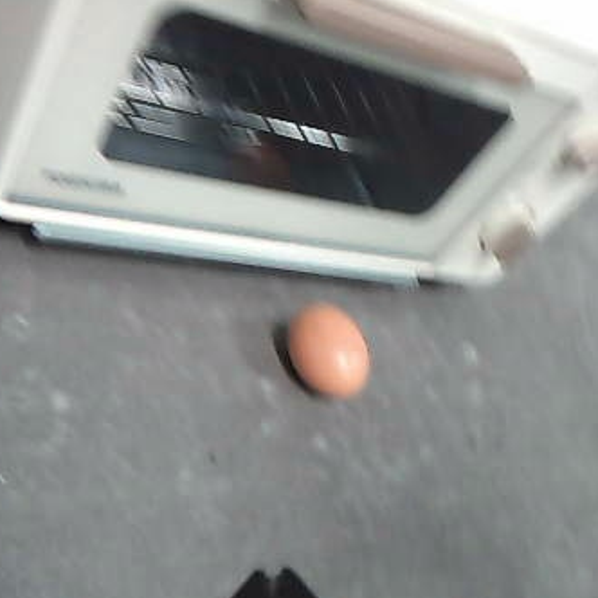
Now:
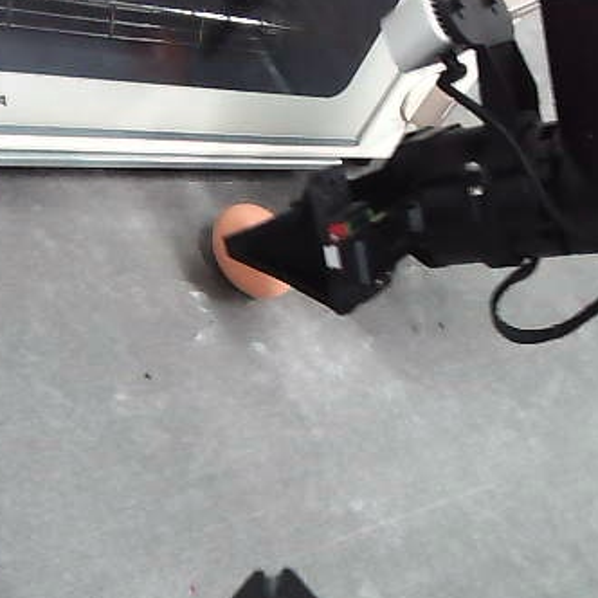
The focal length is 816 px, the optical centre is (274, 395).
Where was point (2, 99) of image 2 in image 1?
[117, 187]
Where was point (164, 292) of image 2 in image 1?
[237, 381]
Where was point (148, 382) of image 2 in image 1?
[212, 465]
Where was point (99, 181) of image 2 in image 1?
[187, 268]
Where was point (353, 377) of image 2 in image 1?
[408, 483]
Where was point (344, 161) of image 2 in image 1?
[417, 275]
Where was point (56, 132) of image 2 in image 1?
[157, 220]
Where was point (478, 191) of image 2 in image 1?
moved
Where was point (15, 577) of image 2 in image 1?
out of view
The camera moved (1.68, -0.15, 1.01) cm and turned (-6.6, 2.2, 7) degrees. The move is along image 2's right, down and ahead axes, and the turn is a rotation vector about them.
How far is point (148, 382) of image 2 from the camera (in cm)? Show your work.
In image 1: (212, 465)
Lens distortion: small
Corrected for the turn = (212, 465) rotated by (6.6, -2.2, -7) degrees = (184, 380)
Disparity in x = 184 - 148 = 36 px
Pixels from centre = 184 - 274 = -90 px
Depth = (focal length * move right - pixels from centre * move ahead) / disparity = (816 * 1.68 - (-90) * 1.01) / 36 = (1370.88 - (-90.9)) / 36 = 1461.78 / 36 = 40.6 cm
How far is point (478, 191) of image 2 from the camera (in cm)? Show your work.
In image 1: it moved, so can't triangulate
Depth ≈ 36.9 cm
